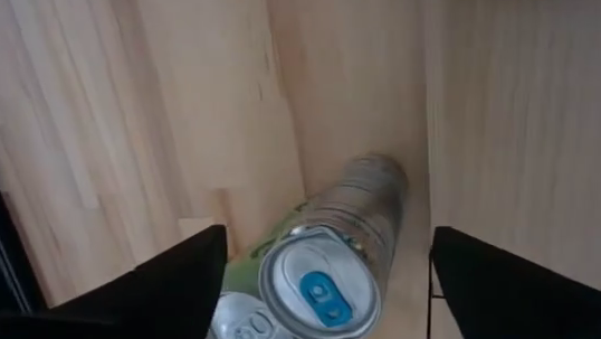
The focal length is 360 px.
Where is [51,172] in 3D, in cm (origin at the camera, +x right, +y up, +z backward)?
(-26.8, -0.4, -38.7)

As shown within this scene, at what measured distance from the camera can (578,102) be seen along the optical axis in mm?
175

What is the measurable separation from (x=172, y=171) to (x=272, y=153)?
0.102m

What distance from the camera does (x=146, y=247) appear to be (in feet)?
1.202

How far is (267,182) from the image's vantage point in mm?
296

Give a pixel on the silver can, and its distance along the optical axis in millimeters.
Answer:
(334, 269), 145 millimeters

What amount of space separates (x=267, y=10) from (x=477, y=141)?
0.166 metres

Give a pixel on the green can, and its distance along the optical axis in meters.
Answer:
[240, 322], 0.184 meters

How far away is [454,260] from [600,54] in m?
0.146

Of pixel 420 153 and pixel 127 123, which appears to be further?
pixel 127 123

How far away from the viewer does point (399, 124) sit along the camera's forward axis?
248 mm

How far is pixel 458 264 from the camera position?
9.2 centimetres

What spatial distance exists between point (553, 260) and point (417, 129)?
0.359ft

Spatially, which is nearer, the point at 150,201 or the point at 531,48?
the point at 531,48

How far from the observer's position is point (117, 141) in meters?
0.341

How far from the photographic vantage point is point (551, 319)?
6.2cm

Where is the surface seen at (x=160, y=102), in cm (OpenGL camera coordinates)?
(-12.0, 5.7, -31.2)

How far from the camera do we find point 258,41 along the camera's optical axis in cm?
26.7

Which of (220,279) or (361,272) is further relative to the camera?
(361,272)
